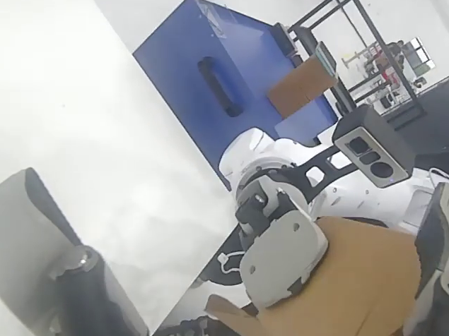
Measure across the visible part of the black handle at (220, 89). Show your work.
Real size ≈ 14.2 cm
Edges: (203, 58), (235, 116)
Size in pixels = √((235 - 203)² + (116 - 58)²) = 66 px
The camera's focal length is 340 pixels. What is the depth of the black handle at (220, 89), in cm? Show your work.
Distance from the camera = focal length × real size / size in pixels = 340 × 14.2 / 66 = 73.2 cm
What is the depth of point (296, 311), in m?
0.182
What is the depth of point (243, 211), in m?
0.240
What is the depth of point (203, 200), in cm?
66.8
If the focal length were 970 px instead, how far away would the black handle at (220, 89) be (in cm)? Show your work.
Distance from the camera = focal length × real size / size in pixels = 970 × 14.2 / 66 = 208.7 cm
